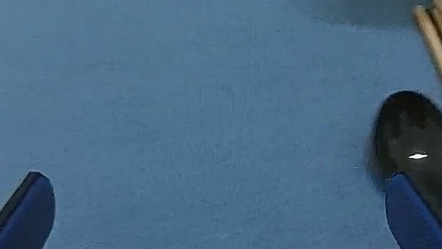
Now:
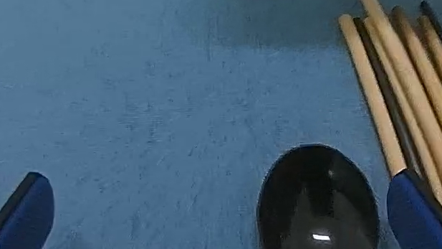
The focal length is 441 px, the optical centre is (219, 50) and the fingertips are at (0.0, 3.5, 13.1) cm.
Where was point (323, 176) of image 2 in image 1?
[419, 105]
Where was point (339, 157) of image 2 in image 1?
[431, 101]
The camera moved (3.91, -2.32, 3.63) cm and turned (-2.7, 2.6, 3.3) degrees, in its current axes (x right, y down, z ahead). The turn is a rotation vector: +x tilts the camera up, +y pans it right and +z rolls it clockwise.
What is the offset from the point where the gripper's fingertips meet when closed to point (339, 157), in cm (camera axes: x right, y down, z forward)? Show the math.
Same point in image 1: (431, 101)
Lens distortion: large, but it mostly cancels out here
Without the rotation = (431, 101) rotated by (2.7, -2.6, -3.3) degrees = (408, 68)
Parallax in y = 68 - 157 = -89 px
Pixels from centre = 68 - 50 = 18 px
Depth = (focal length · move down - pixels from centre · move ahead) / parallax = (441 · (-2.32) - 18 · 3.63) / (-89) = (-1023.12 - 65.34) / (-89) = -1088.46 / (-89) = 12.2 cm
Right of the camera ≈ 3.5 cm
Down from the camera ≈ 3.1 cm
From the fingertips = (right, down, depth) - fingertips = (3.5, 3.1, 12.2) - (0.0, 3.5, 13.1) = (3.5, -0.4, -0.9) cm
Between the fingers? maybe
